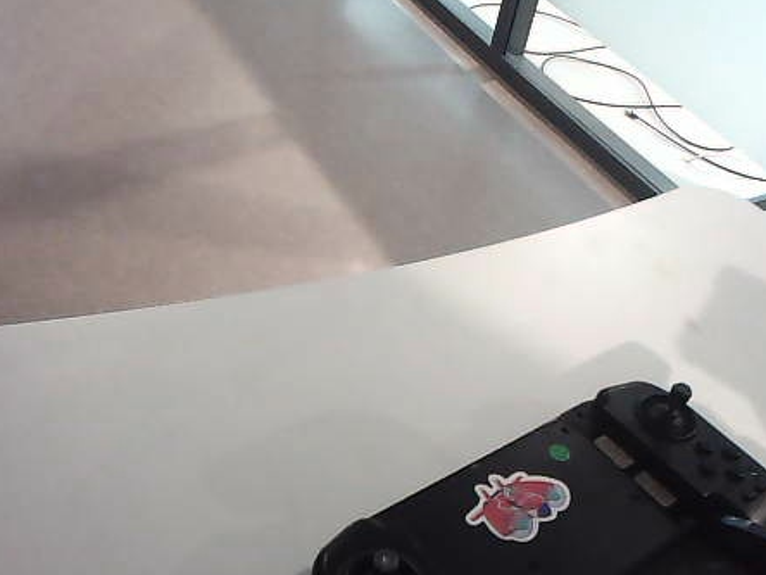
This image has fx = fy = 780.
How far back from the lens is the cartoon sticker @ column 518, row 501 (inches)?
13.6 in
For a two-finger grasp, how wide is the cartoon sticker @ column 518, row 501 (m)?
0.035 m
